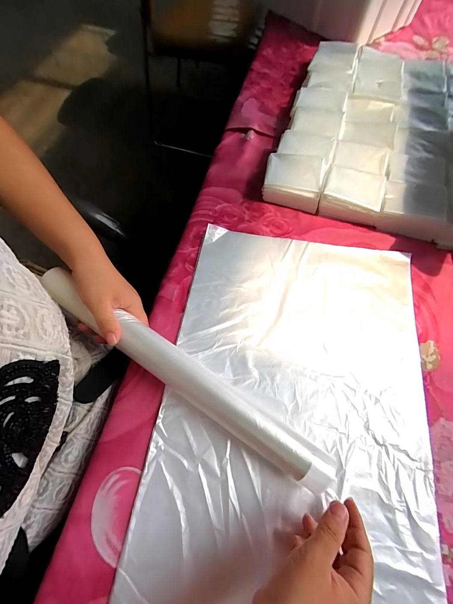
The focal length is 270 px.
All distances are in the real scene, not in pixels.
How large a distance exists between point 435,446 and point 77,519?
39.1cm

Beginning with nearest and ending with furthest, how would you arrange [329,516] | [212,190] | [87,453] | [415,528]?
[329,516]
[415,528]
[87,453]
[212,190]

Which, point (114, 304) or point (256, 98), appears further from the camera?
point (256, 98)

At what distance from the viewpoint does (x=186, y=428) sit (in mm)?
305

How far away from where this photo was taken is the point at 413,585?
255 mm

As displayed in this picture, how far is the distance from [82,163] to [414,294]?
162.8 centimetres

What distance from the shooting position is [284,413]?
31.6cm

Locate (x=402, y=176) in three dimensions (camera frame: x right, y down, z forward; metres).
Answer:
(0.266, -0.190, 0.412)

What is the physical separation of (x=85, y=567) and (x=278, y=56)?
0.89m

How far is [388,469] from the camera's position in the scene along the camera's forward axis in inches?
11.55

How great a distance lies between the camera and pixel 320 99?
476 mm

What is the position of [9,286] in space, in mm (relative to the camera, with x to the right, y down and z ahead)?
(-155, -11, 195)

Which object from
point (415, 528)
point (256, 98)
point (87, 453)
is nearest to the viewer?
point (415, 528)

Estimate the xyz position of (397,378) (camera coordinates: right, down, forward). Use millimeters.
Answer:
(209, 94, 333)

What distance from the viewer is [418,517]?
0.28 m

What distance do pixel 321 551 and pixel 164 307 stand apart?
0.29 m

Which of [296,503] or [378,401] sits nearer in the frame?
[296,503]

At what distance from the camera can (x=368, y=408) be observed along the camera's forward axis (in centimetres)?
31.8

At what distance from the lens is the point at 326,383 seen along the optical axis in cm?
32.8

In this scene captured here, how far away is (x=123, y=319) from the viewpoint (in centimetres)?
31.0

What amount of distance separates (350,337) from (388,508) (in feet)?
0.59

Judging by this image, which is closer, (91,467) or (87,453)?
(91,467)

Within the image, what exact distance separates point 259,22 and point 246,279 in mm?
926
